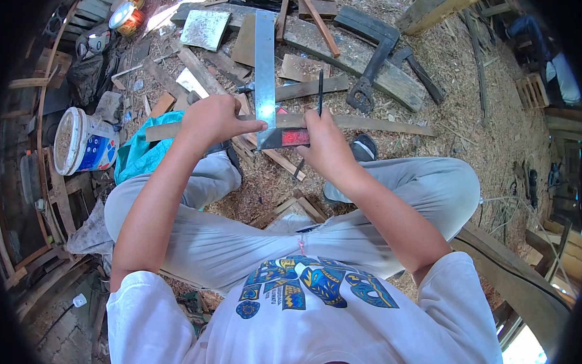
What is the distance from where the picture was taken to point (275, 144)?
0.381 m

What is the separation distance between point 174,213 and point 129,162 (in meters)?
0.497

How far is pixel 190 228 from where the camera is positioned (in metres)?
0.329

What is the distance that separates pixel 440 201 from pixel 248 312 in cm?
35.3

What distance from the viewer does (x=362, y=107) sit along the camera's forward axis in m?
0.667

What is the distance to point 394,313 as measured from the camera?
0.169m

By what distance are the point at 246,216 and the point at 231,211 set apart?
0.072 meters

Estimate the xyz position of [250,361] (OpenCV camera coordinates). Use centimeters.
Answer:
(-4.0, 16.8, 12.5)

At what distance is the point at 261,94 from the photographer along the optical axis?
34.6 cm

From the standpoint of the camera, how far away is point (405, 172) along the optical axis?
38.5 cm

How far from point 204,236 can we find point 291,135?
26.3 centimetres

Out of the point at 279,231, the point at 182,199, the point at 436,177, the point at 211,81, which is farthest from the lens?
the point at 211,81

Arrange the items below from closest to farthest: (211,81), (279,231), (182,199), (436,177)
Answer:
1. (436,177)
2. (182,199)
3. (279,231)
4. (211,81)

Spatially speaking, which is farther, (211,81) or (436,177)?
(211,81)

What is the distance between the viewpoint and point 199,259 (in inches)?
13.15

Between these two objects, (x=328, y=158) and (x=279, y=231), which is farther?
(x=279, y=231)

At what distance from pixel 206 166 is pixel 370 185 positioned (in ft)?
1.559

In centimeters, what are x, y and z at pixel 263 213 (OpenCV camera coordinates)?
(-10.7, 12.1, 74.6)

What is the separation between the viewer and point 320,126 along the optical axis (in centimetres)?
32.8

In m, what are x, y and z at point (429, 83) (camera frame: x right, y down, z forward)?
(0.549, -0.402, 0.575)

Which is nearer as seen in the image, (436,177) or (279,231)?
(436,177)

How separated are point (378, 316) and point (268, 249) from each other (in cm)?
27.1

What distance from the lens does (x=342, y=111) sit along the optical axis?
2.247ft
